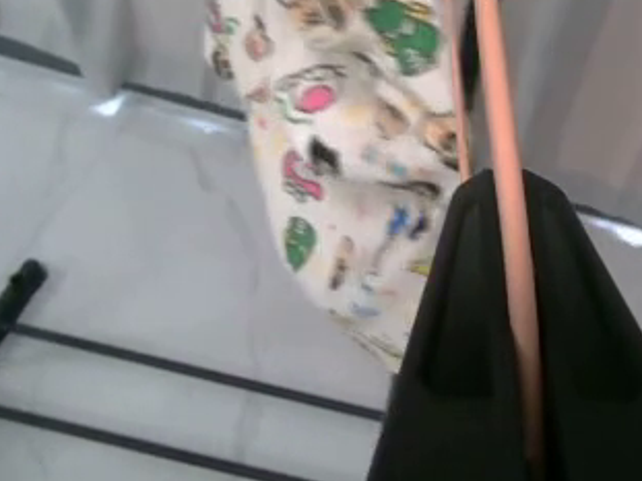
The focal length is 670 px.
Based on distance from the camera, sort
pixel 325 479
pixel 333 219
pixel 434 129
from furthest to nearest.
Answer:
pixel 325 479 > pixel 333 219 > pixel 434 129

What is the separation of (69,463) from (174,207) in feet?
1.754

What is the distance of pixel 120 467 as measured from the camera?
116.9 cm

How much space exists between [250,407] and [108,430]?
0.752 feet

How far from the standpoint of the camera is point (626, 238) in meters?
1.426

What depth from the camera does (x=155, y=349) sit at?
1290 mm

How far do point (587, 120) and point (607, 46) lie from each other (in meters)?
0.182

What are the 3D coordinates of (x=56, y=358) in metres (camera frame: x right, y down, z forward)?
(-0.451, 0.205, 1.284)

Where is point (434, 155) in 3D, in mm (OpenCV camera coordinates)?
(65, -48, 372)

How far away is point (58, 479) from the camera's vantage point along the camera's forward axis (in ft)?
3.795

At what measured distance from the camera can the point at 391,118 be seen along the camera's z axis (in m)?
0.427

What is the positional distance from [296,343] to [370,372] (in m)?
0.151

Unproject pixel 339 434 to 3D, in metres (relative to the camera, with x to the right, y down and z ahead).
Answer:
(0.038, 0.338, 1.193)

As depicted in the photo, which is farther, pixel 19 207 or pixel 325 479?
pixel 19 207

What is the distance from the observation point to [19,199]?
4.885ft

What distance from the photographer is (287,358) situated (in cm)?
127.9

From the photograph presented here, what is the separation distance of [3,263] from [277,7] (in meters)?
1.097

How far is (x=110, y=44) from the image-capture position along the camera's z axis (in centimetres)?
155.9

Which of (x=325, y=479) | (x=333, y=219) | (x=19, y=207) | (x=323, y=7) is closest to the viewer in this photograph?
(x=323, y=7)

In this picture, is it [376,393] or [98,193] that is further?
[98,193]

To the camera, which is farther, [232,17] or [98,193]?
[98,193]

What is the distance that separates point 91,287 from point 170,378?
252 millimetres

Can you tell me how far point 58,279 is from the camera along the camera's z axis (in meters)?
1.376
